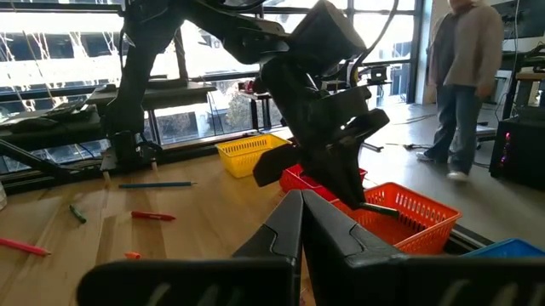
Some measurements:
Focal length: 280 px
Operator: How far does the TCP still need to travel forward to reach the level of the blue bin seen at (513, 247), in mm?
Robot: 153
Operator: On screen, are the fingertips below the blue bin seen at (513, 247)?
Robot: no
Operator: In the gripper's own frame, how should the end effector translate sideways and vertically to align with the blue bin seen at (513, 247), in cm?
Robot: right by 25, down by 15
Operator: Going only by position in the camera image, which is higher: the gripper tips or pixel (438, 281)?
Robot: the gripper tips
